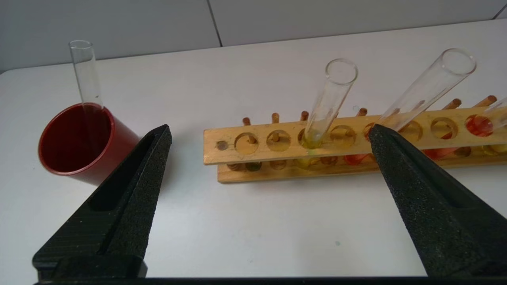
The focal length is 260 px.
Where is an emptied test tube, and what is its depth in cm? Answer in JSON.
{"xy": [453, 66], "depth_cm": 14.0}
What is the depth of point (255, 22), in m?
0.363
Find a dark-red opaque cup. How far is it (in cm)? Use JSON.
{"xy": [58, 154], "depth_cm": 27.8}
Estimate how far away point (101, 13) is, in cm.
33.9
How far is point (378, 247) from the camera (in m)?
0.274
